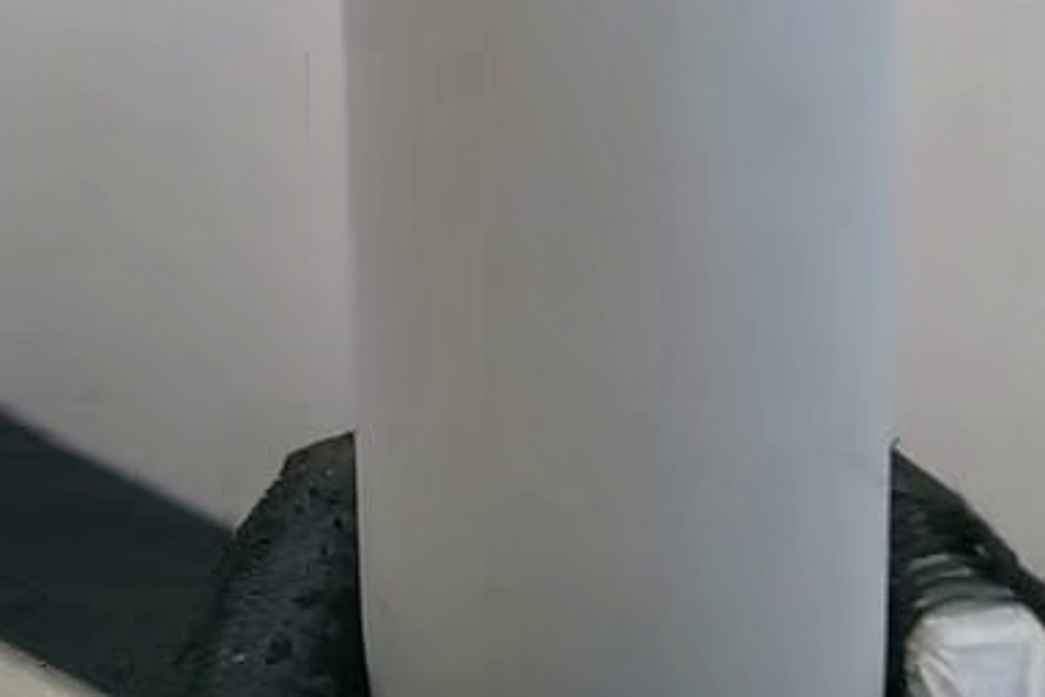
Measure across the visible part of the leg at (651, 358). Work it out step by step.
True size ~ 2.9 cm
Edges: (359, 358), (890, 358)
Apparent size = 890 - 359 = 531 px
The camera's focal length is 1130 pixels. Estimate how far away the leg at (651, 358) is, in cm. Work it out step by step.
Distance = focal length * true size / apparent size = 1130 * 2.9 / 531 = 6.2 cm
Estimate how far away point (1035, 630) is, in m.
0.062
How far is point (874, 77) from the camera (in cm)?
6.0
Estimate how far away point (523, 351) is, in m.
0.057
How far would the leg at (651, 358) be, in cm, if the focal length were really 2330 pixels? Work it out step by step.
Distance = focal length * true size / apparent size = 2330 * 2.9 / 531 = 12.7 cm
